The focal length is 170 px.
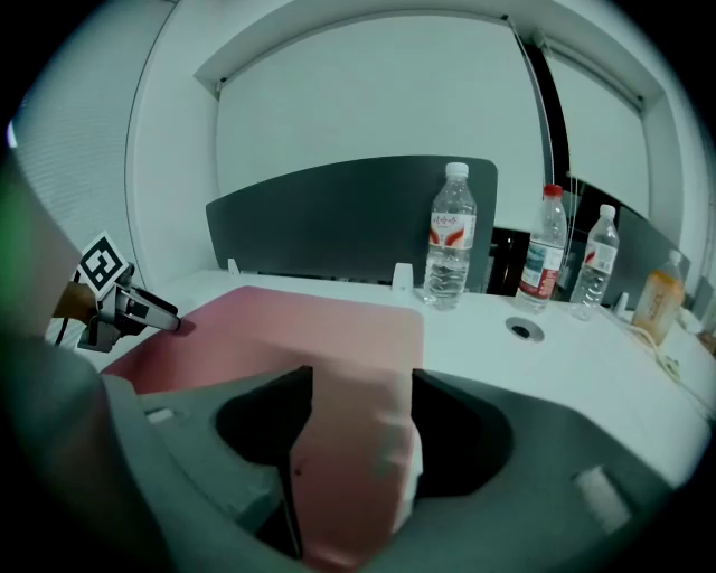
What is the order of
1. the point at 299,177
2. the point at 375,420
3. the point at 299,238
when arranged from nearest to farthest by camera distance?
the point at 375,420 < the point at 299,177 < the point at 299,238

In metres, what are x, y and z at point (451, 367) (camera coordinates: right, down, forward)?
(0.101, 0.091, 0.160)

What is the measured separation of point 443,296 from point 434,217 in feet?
0.399

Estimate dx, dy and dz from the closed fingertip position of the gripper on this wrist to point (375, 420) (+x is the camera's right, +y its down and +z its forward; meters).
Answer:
(0.020, 0.059, 0.010)

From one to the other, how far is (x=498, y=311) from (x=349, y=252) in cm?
30.4

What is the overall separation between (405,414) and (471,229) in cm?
23.5

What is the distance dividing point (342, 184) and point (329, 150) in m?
0.274

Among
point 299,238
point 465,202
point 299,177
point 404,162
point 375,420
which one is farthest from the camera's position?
point 299,238

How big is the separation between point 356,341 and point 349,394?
0.243 feet

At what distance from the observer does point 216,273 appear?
527 mm

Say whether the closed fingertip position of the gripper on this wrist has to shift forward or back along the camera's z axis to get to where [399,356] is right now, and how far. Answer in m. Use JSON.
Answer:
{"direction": "forward", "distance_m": 0.075}

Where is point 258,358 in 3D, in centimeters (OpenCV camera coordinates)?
(-12.3, 9.1, 18.0)

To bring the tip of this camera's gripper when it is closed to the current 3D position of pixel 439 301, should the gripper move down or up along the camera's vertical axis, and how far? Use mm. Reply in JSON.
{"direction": "up", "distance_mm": 26}

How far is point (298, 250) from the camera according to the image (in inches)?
15.08

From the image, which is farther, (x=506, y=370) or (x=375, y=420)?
(x=506, y=370)

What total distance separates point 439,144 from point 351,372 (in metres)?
0.551

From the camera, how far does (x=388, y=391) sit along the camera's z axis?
0.142m

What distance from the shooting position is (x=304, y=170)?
29.9 centimetres

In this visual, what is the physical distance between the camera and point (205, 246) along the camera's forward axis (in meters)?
0.643

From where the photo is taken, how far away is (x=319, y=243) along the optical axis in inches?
14.07

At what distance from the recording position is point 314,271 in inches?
15.46

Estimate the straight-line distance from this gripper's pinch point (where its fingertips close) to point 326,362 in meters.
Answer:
0.085

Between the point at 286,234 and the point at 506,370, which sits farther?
the point at 286,234

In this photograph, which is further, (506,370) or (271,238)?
(271,238)

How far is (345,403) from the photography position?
0.132 meters

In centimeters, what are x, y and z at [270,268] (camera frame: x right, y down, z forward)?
(-24.8, -4.7, 43.8)

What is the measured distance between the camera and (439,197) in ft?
0.704
